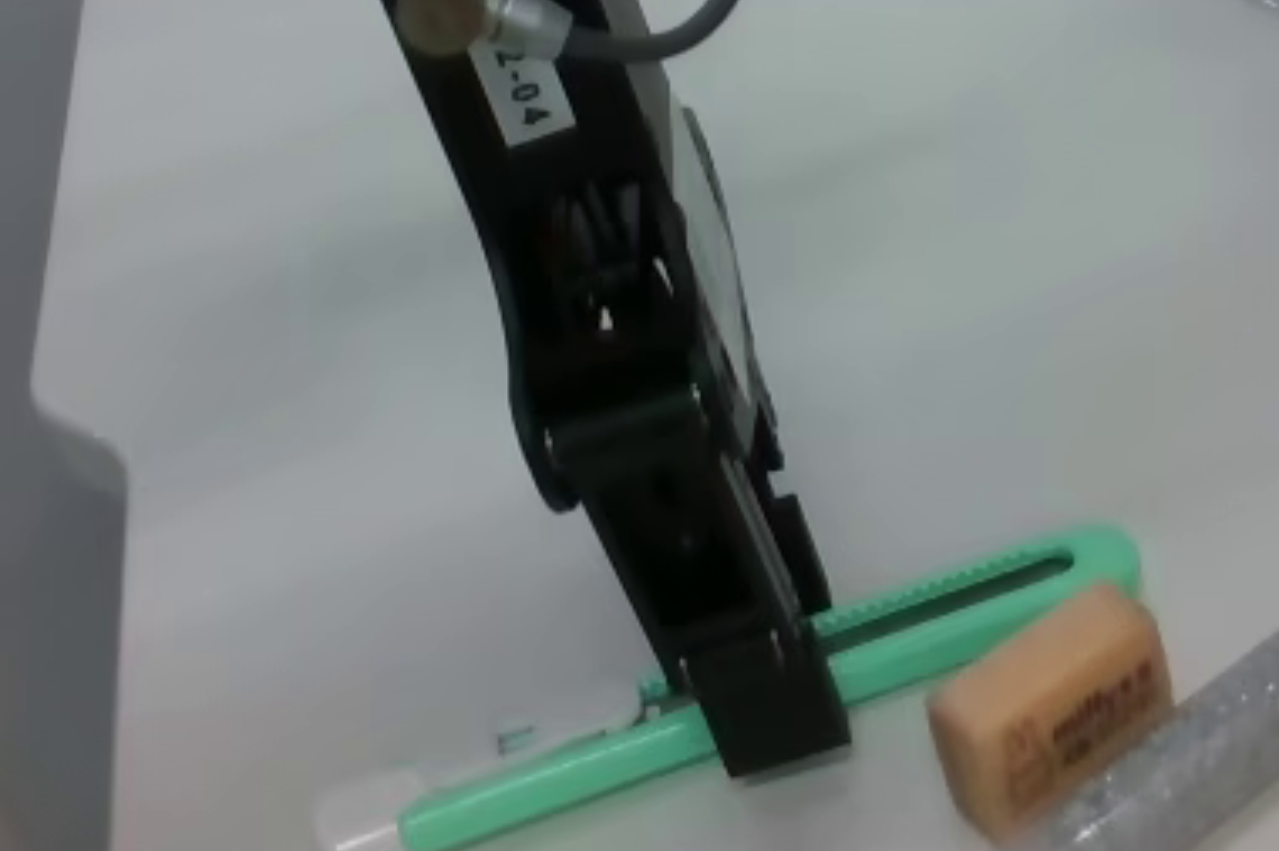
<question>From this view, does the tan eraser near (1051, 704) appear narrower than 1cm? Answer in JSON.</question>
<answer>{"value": false}</answer>
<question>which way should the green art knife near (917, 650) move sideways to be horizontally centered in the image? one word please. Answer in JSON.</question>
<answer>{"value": "left"}</answer>
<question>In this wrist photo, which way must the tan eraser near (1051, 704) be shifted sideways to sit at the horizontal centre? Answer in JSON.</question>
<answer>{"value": "left"}</answer>
